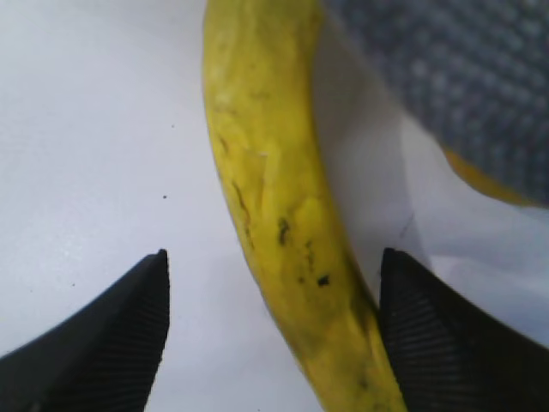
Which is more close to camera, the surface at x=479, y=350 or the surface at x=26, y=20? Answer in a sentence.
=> Between the surface at x=479, y=350 and the surface at x=26, y=20, the one more in the foreground is the surface at x=479, y=350.
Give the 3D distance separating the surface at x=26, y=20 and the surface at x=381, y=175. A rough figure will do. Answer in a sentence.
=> The surface at x=26, y=20 and the surface at x=381, y=175 are 14 cm apart.
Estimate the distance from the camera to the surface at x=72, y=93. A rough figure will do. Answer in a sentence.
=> The camera is separated from the surface at x=72, y=93 by 16 cm.
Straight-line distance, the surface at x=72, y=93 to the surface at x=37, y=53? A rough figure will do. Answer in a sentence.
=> A string stretched from the surface at x=72, y=93 to the surface at x=37, y=53 would measure 2 cm.
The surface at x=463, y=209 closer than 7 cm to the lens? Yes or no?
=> No.
